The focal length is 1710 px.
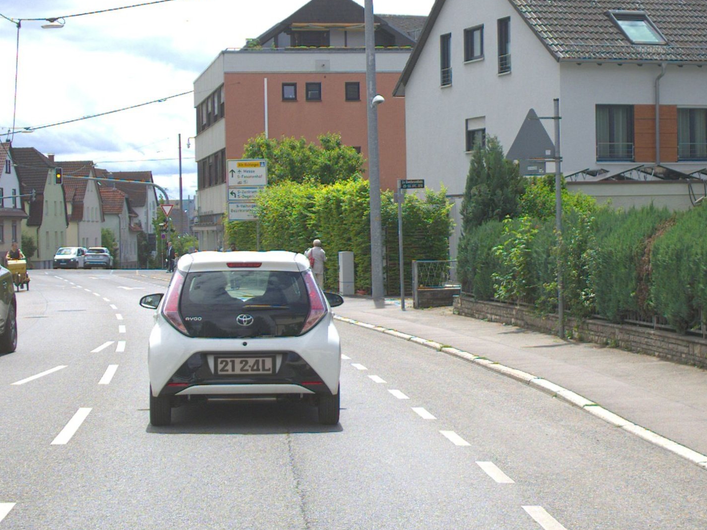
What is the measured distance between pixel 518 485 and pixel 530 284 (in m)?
17.0

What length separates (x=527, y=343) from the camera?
24956mm

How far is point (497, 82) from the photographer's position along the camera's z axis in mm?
53249

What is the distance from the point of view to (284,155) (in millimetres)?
69289

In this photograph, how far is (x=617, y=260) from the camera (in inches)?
909

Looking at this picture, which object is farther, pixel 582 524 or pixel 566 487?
pixel 566 487

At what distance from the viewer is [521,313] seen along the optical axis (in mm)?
29577

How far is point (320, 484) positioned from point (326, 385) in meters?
2.65

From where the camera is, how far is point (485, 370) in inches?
820

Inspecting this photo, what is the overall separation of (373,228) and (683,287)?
85.3ft

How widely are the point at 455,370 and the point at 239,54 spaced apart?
197 ft

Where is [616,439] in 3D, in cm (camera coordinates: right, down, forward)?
(211, 139, 1375)

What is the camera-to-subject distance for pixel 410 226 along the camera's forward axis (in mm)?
44906

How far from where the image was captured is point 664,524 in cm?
954

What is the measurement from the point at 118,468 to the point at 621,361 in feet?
34.1

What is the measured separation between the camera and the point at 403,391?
18025 millimetres

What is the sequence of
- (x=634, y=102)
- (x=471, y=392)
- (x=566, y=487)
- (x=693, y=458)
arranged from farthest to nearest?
(x=634, y=102) > (x=471, y=392) > (x=693, y=458) > (x=566, y=487)

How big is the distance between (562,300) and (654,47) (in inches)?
964

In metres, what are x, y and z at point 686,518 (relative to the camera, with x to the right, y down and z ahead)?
(1.91, 1.44, 9.79)

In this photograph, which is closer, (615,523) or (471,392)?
(615,523)

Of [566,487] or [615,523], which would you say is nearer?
[615,523]

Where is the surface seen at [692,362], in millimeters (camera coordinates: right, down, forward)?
(3917, 1116, 19723)

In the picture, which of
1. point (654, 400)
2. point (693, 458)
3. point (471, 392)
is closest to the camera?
point (693, 458)
